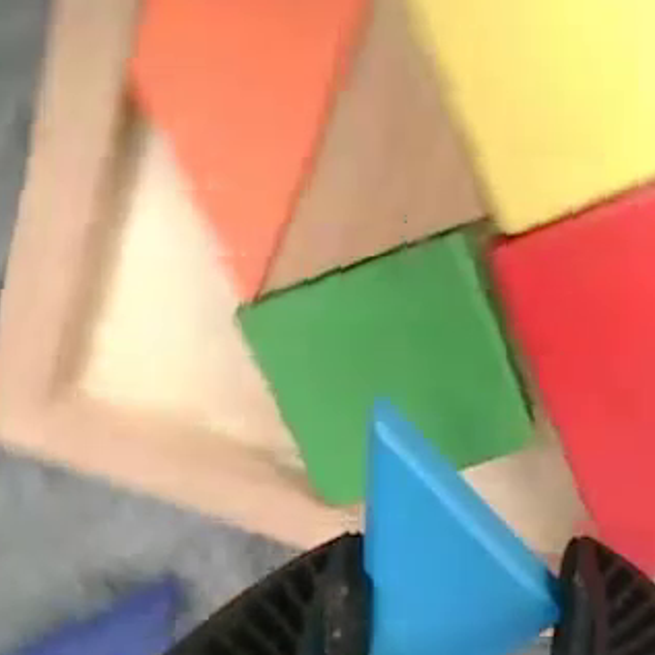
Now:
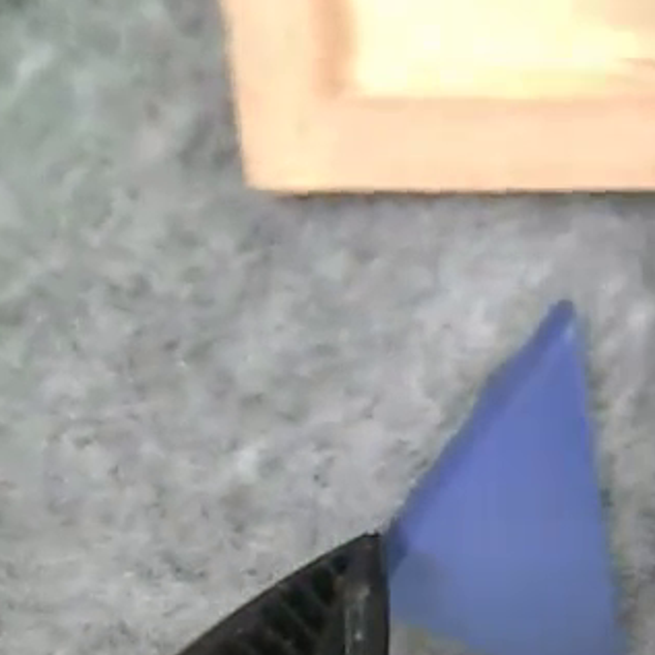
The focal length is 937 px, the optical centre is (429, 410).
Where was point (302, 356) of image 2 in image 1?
out of view
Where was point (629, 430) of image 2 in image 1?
hidden
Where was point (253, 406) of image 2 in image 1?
out of view
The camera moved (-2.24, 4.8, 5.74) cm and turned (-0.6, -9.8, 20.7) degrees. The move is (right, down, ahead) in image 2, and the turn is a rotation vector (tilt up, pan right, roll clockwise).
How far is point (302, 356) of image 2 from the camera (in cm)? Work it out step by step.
Match in image 1: out of view, so can't triangulate
Depth by eye ≈ 12.3 cm
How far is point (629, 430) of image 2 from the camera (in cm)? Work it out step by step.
Match in image 1: hidden, so can't triangulate
Depth by eye ≈ 13.1 cm
